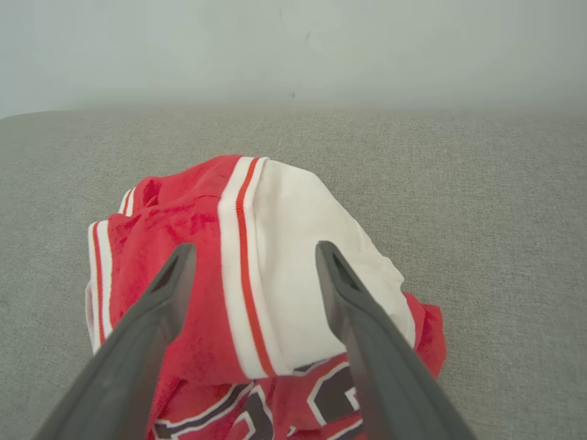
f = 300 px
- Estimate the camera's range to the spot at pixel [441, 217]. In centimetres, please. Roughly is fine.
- 24 centimetres.
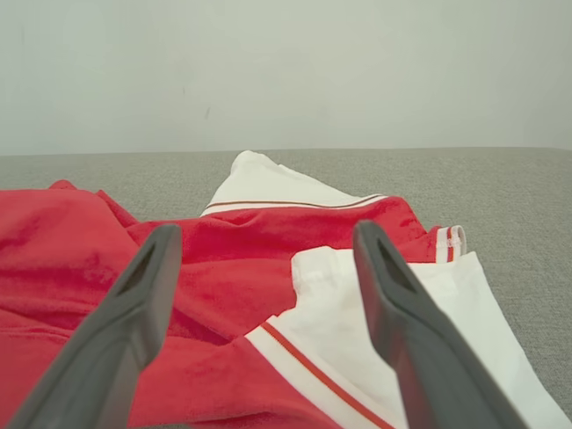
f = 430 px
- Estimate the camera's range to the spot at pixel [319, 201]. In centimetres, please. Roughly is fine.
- 33 centimetres.
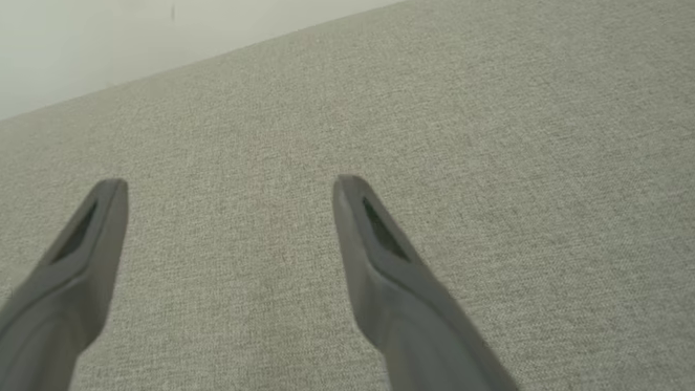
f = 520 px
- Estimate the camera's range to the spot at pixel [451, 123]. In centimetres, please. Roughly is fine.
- 29 centimetres.
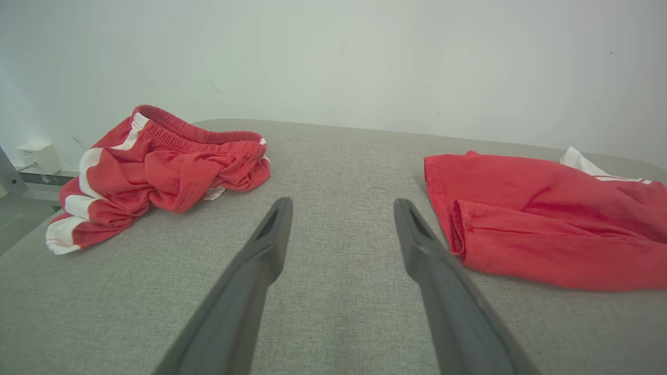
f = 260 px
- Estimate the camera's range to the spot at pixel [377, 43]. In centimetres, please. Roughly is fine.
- 58 centimetres.
